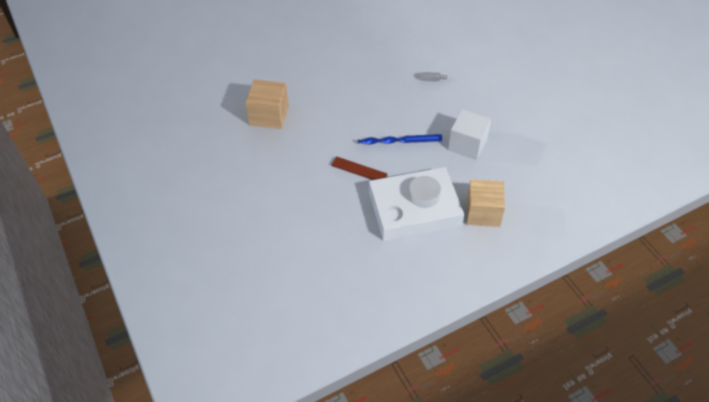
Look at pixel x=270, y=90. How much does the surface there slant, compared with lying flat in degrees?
0°
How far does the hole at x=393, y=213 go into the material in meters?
0.008 metres
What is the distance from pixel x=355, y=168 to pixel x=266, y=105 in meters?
0.149 metres
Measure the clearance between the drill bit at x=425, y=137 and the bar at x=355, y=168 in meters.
0.033 metres
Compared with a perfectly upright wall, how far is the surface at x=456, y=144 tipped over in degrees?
0°
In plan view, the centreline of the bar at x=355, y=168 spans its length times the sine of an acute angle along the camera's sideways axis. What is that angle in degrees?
65°
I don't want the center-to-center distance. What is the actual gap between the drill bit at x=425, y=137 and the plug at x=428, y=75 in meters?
0.107 metres
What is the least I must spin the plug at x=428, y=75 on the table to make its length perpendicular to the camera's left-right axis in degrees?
84°
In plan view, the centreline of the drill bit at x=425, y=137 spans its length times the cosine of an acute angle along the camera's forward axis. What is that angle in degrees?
88°
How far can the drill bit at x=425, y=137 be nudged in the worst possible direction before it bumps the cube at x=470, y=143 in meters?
0.013 metres
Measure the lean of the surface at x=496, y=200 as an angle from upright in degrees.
90°
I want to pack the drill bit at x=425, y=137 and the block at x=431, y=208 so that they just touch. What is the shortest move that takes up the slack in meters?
0.062 metres
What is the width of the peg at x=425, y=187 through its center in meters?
0.039 metres
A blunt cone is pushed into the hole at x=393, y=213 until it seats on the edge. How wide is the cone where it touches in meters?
0.023 metres
